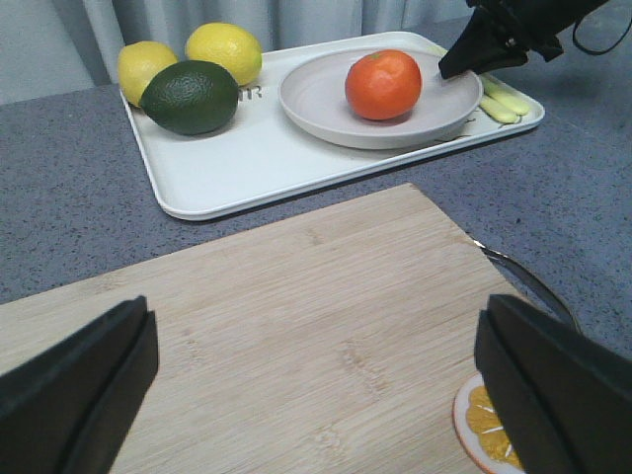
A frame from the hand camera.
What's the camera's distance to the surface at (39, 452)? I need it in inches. 2.7
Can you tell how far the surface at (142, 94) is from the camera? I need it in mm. 428
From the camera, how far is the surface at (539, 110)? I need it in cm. 47.8
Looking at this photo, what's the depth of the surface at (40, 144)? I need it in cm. 45.2
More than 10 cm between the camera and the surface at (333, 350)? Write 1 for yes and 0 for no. 1
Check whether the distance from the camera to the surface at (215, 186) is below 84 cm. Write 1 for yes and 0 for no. 1
